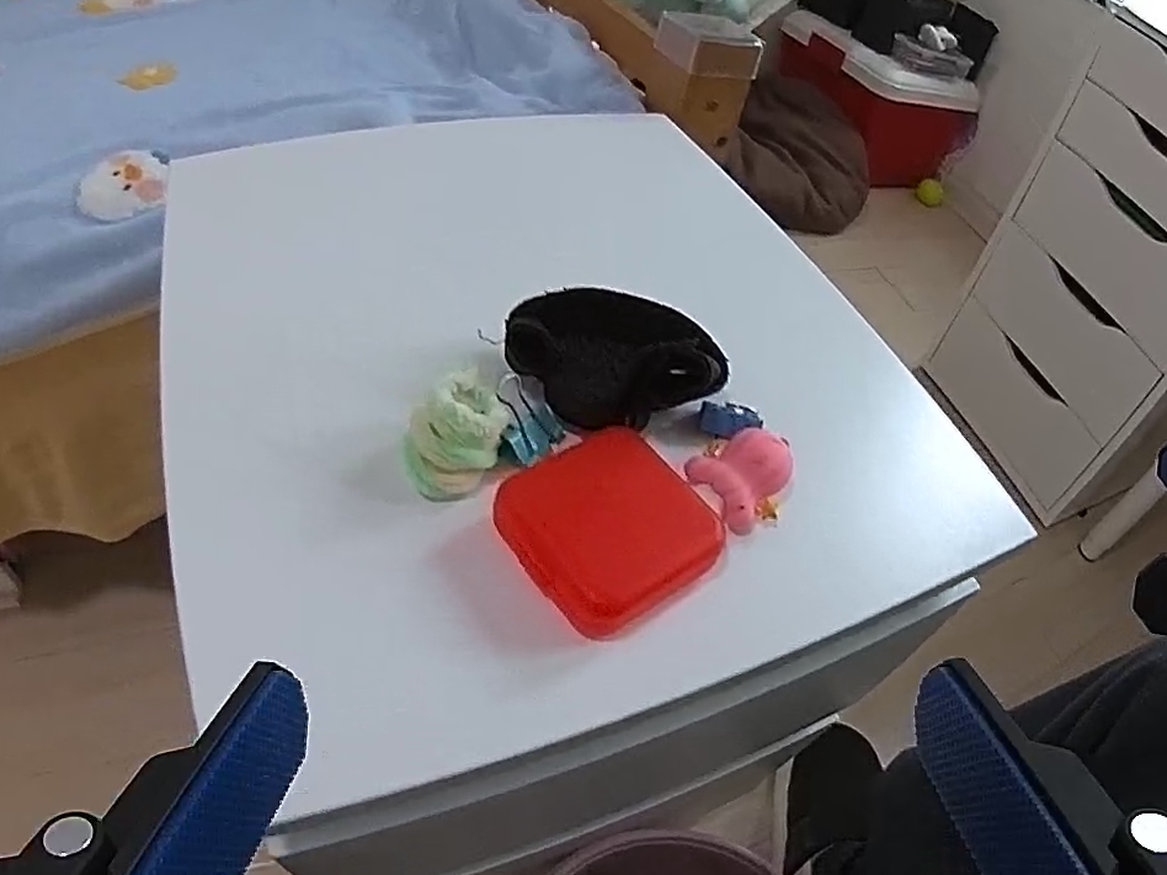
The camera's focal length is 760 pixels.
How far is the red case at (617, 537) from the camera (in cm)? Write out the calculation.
True size: about 6.3 cm
Edge pixels: (558, 453), (663, 602)
Size in the image = sqrt((663 - 558)^2 + (602 - 453)^2) = 182 px
Distance from the camera = focal length * true size / size in the image = 760 * 6.3 / 182 = 26.3 cm
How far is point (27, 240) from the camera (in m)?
0.407
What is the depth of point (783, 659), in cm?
25.9
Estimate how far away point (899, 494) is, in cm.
31.3
